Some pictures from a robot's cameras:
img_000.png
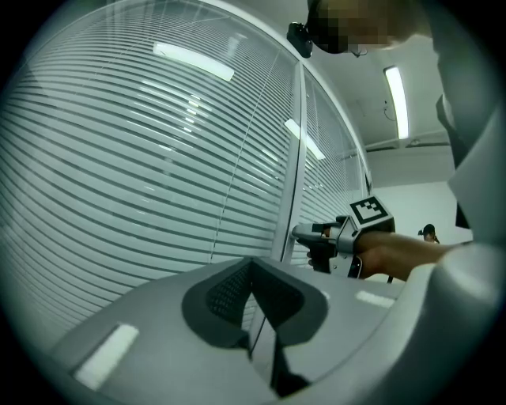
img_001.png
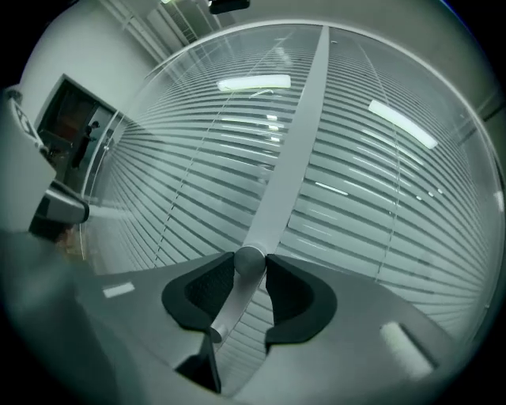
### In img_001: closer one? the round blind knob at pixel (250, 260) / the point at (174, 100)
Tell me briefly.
Looks like the round blind knob at pixel (250, 260).

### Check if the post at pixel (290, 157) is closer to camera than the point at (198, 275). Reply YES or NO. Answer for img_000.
NO.

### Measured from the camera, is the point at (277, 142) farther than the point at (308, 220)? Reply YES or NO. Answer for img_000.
NO.

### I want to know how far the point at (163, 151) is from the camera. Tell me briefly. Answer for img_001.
9.4 inches.

